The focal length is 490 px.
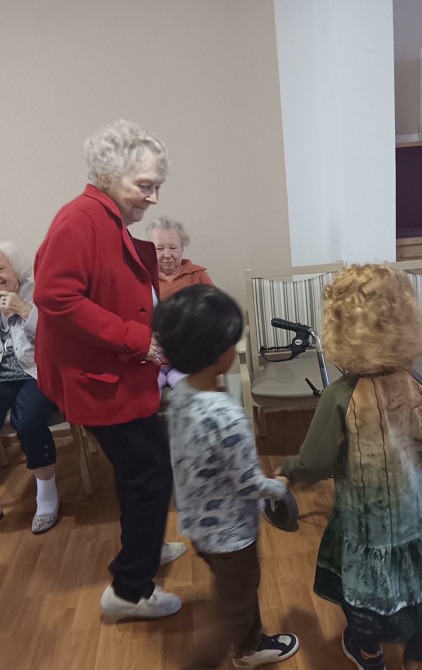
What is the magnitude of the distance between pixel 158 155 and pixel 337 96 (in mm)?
1357

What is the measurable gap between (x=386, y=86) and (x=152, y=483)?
2.02 m

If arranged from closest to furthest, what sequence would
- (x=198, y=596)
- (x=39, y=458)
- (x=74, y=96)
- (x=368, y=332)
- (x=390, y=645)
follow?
(x=368, y=332), (x=390, y=645), (x=198, y=596), (x=39, y=458), (x=74, y=96)

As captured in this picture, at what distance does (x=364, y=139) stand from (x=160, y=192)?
3.53ft

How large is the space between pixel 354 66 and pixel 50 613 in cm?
252

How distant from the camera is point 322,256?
2853mm

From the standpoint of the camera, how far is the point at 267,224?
2.80 m

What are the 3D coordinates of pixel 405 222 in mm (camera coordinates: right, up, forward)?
(1206, 695, 3025)

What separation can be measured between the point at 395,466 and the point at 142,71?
2388 millimetres

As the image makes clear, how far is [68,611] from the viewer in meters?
1.65

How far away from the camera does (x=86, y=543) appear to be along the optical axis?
199 cm

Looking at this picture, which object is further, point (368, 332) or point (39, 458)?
point (39, 458)

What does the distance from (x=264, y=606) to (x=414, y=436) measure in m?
0.88

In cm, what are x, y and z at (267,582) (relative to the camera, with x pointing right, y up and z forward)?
(19, -85, 167)

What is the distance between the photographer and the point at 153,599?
1.54 m

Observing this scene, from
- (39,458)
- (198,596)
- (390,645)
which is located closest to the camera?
(390,645)

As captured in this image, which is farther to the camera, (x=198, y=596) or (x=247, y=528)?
(x=198, y=596)

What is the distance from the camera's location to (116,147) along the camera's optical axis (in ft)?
4.23

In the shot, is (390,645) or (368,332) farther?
(390,645)

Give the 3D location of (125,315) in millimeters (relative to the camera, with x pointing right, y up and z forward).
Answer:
(-231, 54, 1317)

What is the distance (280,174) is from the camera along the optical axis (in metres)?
2.75

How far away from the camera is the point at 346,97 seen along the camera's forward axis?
224cm

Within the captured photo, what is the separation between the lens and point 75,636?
1538 millimetres
